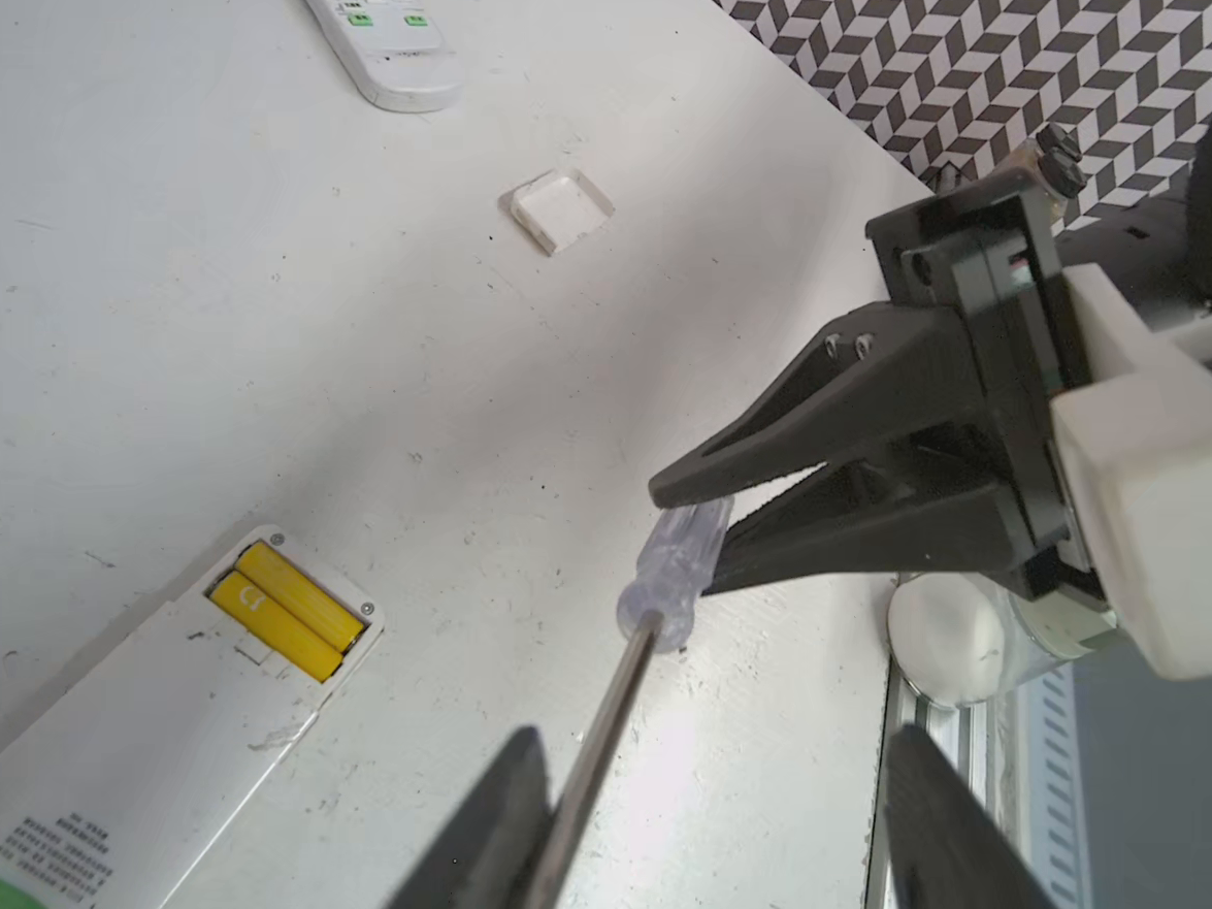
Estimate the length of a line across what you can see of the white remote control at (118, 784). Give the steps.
Physical span ~ 5.8 cm
Edges: (46, 709), (195, 865)
Apparent span = sqrt((195 - 46)**2 + (865 - 709)**2) = 216 px
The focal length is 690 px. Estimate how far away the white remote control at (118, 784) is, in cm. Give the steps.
Depth = focal length * physical span / apparent span = 690 * 5.8 / 216 = 18.5 cm
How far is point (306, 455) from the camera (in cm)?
26.1
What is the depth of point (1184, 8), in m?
0.59
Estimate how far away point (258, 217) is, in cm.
29.8
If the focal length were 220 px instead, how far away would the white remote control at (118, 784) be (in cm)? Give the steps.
Depth = focal length * physical span / apparent span = 220 * 5.8 / 216 = 5.9 cm
